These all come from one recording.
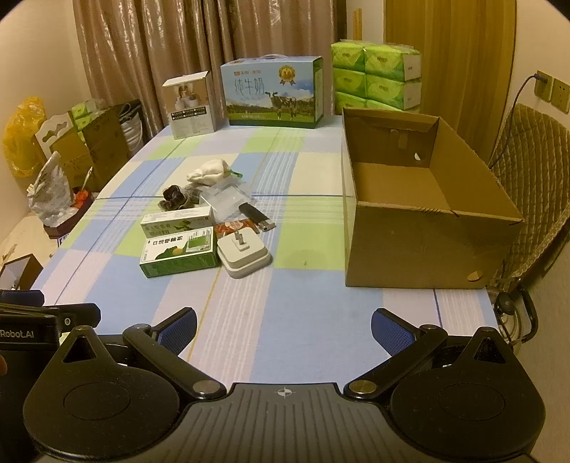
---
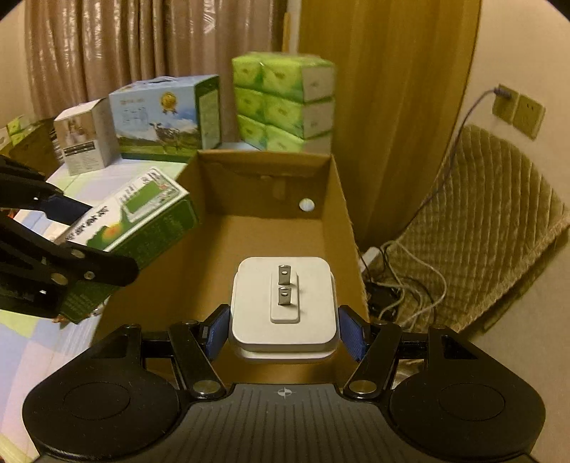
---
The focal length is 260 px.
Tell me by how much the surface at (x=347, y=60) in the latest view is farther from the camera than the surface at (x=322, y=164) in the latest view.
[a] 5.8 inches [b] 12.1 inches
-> a
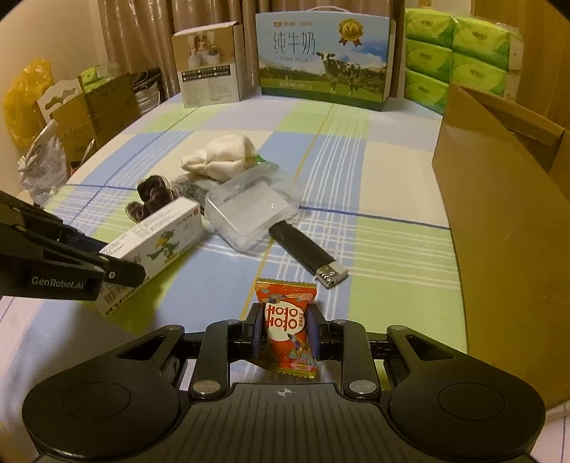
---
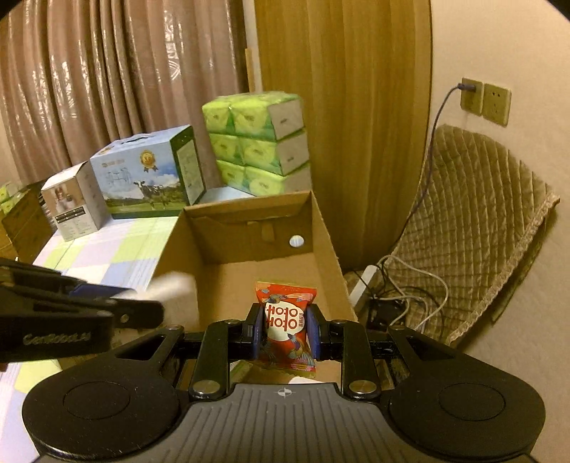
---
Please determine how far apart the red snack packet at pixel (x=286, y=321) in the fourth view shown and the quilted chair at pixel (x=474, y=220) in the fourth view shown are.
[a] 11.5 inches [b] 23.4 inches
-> b
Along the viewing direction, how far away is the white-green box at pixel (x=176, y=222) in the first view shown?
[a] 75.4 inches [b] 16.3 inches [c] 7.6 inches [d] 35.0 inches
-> b
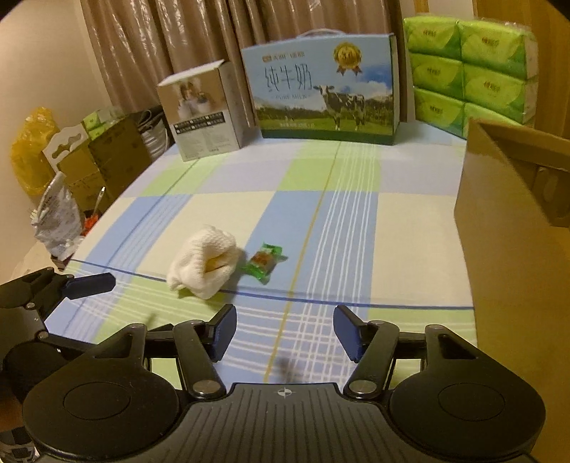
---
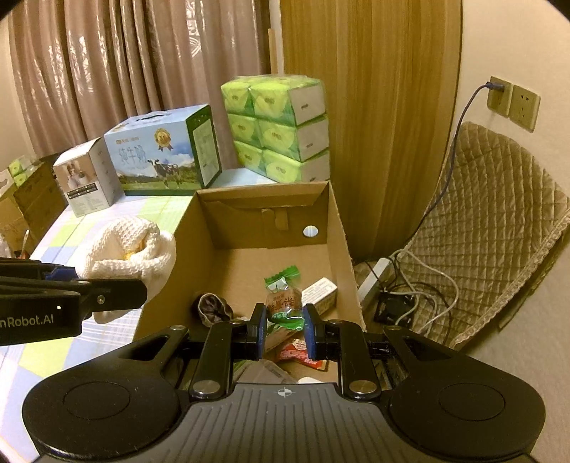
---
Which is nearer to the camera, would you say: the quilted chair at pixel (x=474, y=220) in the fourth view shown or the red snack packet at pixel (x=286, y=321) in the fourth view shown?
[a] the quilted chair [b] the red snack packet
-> b
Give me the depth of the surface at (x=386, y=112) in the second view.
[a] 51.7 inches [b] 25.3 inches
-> b
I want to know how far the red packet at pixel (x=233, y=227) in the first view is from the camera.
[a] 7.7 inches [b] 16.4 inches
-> b
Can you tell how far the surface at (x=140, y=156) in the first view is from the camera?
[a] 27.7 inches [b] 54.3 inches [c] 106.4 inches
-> a
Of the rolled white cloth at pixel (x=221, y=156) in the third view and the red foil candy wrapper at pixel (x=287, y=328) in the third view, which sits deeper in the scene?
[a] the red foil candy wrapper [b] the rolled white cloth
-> b
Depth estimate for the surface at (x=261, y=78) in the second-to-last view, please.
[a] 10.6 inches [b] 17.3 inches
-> b
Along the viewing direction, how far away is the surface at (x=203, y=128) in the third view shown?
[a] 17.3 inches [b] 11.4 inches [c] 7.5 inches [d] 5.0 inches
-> a
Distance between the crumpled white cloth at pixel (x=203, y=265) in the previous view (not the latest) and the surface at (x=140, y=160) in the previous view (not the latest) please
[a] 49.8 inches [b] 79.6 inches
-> a
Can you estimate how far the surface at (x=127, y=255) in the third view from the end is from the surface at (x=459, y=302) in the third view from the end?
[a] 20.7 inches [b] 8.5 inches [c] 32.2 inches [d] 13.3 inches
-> c
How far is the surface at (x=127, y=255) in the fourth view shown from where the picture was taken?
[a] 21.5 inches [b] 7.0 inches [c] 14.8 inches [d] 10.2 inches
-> a
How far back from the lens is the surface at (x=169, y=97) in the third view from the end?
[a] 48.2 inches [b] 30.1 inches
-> a
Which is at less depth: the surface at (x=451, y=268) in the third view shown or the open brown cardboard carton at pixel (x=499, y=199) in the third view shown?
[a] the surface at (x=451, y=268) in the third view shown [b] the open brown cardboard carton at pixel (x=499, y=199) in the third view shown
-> b
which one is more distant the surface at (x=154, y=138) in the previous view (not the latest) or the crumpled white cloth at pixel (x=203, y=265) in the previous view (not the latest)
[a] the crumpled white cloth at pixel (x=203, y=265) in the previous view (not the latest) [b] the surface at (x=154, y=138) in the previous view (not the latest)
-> b
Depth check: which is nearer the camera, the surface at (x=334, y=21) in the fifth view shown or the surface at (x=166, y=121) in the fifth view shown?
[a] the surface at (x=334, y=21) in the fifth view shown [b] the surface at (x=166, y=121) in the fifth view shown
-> a
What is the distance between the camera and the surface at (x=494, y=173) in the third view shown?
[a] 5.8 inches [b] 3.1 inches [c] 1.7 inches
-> a
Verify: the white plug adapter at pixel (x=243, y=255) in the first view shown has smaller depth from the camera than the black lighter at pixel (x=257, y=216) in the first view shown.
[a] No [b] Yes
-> b
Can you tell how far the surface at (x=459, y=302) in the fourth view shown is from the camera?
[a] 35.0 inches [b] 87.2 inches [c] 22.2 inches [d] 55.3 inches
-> c
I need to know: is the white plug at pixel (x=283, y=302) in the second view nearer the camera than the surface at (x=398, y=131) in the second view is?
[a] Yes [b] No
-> a
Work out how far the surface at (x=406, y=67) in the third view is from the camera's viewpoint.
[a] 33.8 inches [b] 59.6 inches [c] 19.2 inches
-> c
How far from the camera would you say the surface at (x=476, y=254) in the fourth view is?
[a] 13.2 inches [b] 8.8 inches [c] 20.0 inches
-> c
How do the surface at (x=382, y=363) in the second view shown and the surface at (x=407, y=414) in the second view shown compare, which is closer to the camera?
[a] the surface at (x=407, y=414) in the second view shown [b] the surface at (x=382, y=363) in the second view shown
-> a
